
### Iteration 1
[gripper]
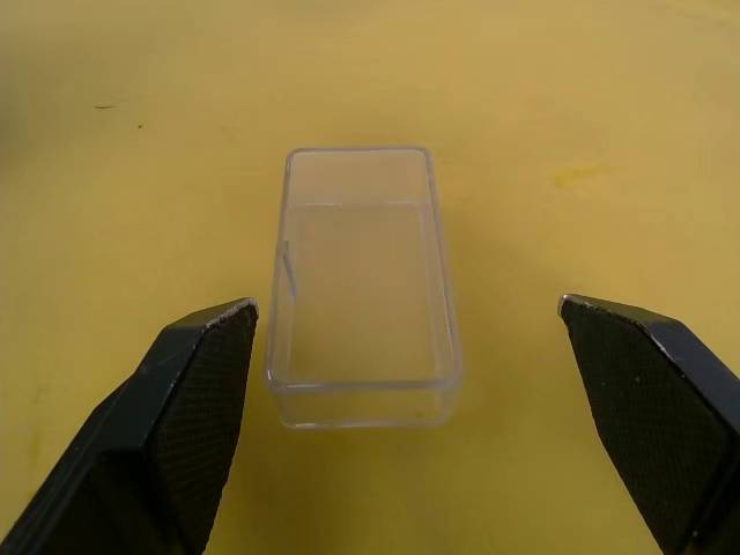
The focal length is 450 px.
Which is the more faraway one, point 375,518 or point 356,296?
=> Point 356,296
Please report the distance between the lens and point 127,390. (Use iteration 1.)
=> 6.2cm

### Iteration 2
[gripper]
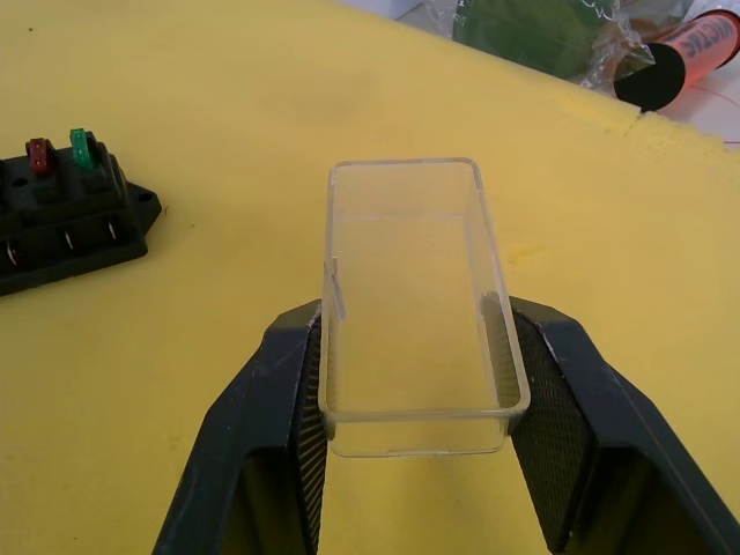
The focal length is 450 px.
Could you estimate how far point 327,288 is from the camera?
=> 9.1cm
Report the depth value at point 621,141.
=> 25.1cm
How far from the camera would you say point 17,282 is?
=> 15.4cm

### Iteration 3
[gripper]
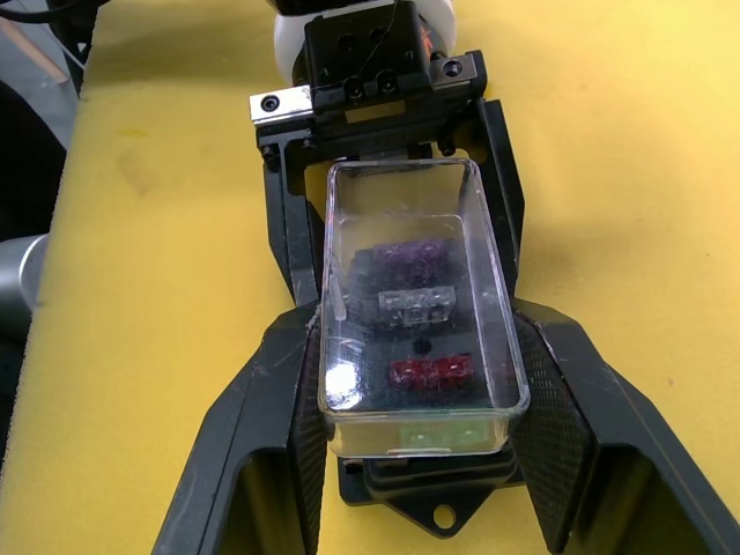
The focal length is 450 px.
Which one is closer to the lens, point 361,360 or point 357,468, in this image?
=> Point 361,360
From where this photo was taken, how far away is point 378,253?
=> 10.2cm

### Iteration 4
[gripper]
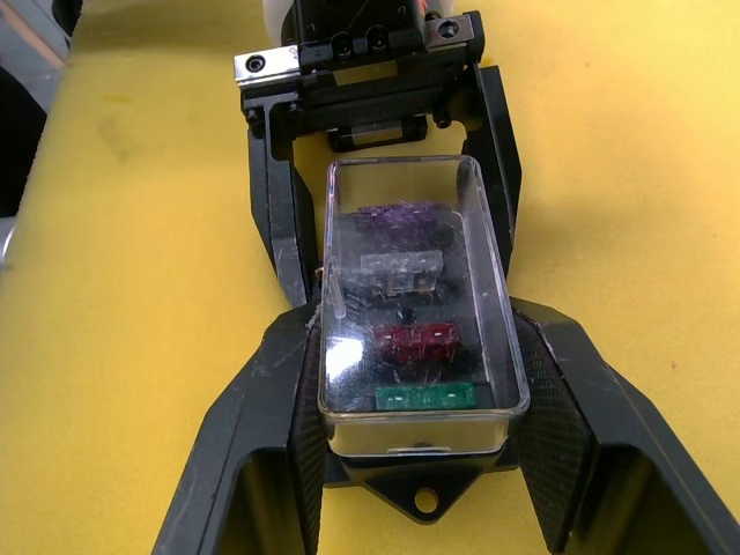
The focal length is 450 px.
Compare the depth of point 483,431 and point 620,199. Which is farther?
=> Point 620,199
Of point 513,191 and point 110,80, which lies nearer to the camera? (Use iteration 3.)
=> Point 513,191
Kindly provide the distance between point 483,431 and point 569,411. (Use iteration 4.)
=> 1.9cm
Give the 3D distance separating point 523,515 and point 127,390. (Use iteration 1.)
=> 6.7cm
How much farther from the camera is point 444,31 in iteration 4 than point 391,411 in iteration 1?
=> 4.5cm
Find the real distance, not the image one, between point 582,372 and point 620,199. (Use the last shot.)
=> 10.0cm
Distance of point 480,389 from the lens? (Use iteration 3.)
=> 8.1cm
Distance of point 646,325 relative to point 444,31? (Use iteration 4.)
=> 10.2cm
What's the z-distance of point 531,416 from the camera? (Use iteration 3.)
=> 7.8cm
